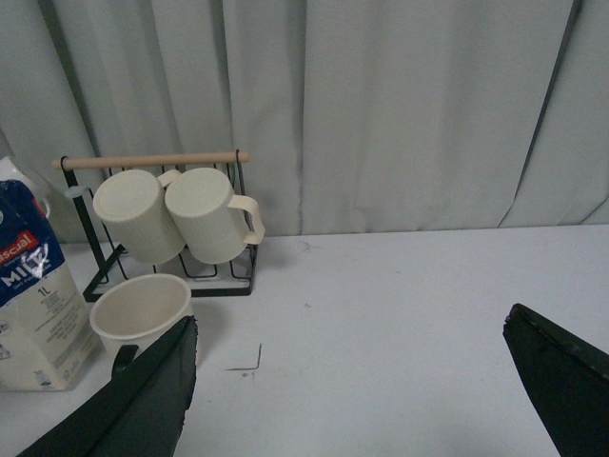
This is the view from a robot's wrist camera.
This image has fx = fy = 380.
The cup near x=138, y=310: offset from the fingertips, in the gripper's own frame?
left by 193 millimetres, down by 214 millimetres, forward by 242 millimetres
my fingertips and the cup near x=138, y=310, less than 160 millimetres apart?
no
